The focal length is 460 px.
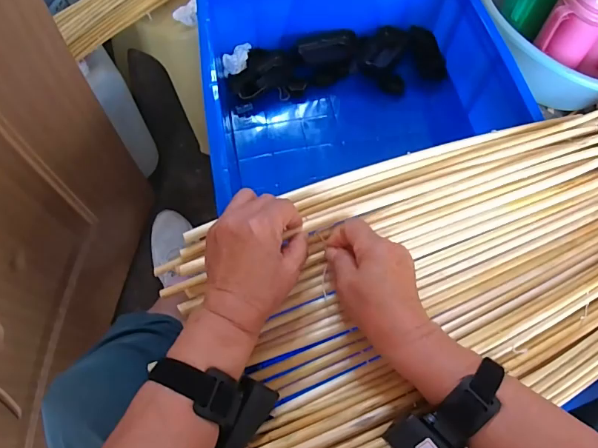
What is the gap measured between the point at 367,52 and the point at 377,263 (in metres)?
0.473

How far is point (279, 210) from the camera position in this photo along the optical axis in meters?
0.357

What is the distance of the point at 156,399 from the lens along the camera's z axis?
0.281 meters

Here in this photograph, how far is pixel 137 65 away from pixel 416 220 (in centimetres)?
82.6

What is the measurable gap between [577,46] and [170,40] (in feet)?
2.760

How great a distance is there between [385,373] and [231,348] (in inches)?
5.40

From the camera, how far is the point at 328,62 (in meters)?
0.681

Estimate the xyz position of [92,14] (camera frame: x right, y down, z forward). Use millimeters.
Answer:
(-319, -322, 588)

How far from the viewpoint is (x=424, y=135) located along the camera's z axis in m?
0.682

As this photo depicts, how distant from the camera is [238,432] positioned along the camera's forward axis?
12.96 inches

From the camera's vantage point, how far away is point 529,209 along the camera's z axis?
0.438m

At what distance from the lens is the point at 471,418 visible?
287 mm

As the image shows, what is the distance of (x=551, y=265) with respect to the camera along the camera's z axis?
413 millimetres

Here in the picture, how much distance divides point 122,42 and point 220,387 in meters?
0.692

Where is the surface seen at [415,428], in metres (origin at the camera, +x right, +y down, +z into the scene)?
(0.084, 0.151, 0.306)

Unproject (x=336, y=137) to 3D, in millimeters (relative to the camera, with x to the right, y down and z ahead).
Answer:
(53, -125, 653)

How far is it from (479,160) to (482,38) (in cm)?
24.5

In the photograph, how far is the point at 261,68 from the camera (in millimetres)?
699
